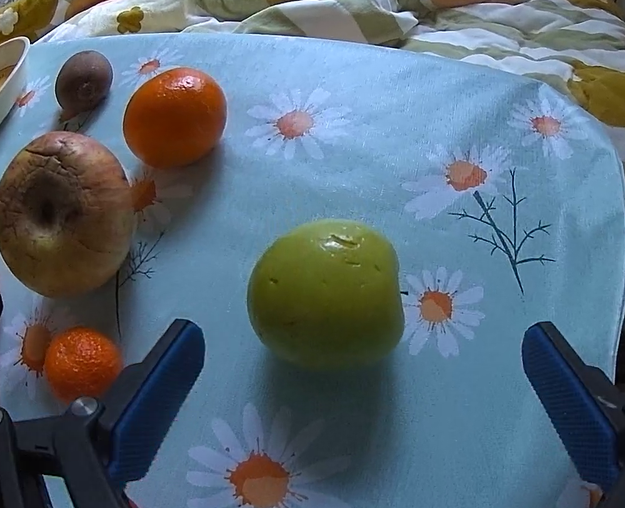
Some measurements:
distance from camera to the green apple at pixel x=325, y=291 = 11 centimetres
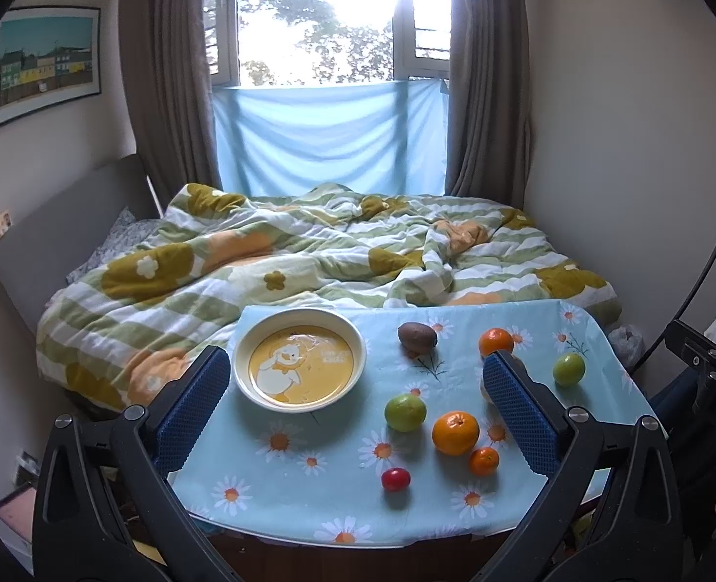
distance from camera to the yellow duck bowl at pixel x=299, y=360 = 45 centimetres
